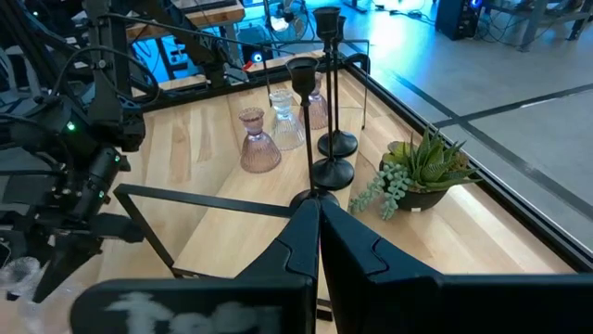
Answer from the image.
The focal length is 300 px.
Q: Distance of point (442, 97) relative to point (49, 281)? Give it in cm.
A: Roughly 253.7 centimetres
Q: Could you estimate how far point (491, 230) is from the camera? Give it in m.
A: Roughly 0.412 metres
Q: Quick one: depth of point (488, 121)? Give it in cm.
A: Roughly 203.1 centimetres
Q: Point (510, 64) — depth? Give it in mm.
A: Roughly 2630 millimetres
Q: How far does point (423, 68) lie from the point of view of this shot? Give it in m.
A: Roughly 2.749 metres
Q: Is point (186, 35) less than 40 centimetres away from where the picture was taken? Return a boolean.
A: False
